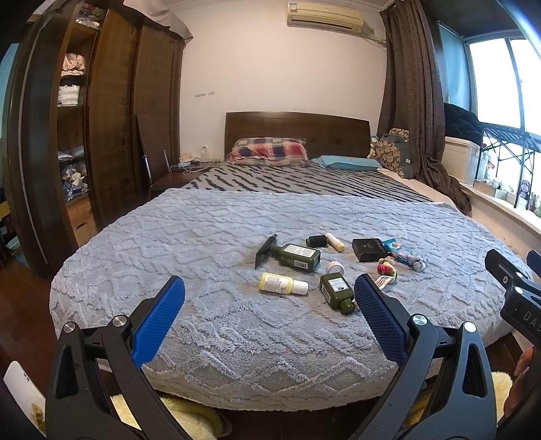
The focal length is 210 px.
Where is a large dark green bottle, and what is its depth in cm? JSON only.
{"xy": [298, 256], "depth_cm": 38.7}
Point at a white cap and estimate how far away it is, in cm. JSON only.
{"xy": [300, 288], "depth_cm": 32.2}
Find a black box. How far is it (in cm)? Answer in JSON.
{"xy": [370, 249], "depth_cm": 41.8}
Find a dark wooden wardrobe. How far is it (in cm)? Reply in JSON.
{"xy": [112, 129], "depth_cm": 100.7}
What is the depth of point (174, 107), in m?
1.77
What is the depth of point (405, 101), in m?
1.37
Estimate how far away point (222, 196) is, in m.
0.79
